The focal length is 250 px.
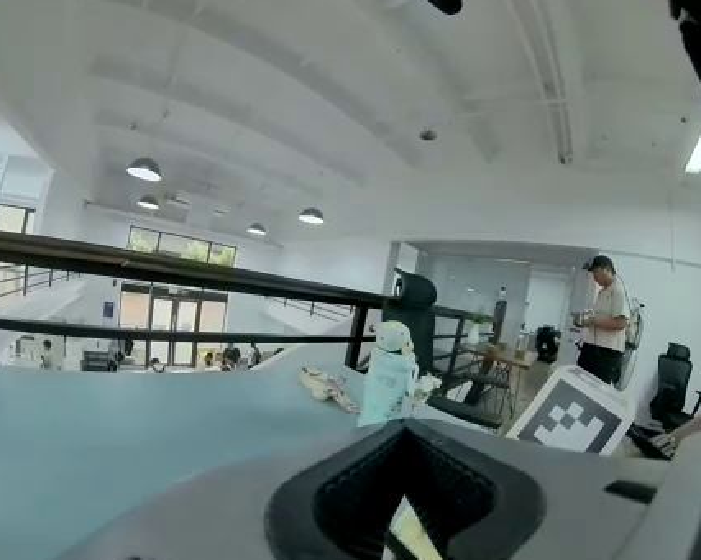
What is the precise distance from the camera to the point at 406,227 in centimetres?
483.4

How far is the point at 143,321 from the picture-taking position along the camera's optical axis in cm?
516.7

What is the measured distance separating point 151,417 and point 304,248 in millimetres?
6357

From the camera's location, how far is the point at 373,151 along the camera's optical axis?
4.456m

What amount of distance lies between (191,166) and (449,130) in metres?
5.497

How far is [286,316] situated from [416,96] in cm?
542.1

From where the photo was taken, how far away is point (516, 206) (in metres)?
3.490

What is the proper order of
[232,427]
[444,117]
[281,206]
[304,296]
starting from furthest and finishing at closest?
[281,206] > [444,117] > [304,296] > [232,427]

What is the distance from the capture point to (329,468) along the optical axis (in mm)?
59

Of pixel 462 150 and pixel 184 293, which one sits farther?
pixel 184 293

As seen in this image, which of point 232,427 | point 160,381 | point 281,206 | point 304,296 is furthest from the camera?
point 281,206

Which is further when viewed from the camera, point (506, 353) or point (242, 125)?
point (242, 125)

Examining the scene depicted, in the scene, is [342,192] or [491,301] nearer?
[491,301]

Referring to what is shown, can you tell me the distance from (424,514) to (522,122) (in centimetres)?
420.3

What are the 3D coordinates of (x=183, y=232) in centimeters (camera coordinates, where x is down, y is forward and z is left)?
(-134.5, 582.6, 447.4)

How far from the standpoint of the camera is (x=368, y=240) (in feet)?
17.960

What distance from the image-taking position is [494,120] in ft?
9.539

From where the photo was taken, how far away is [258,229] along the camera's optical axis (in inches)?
254.08

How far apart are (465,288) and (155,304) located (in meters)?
7.422

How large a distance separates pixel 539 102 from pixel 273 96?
363.7cm

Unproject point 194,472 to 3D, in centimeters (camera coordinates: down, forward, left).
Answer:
(23.9, 22.4, 19.7)

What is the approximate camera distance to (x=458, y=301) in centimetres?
496.1

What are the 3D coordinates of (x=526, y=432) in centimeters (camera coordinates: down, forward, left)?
(10.1, 12.8, -12.0)
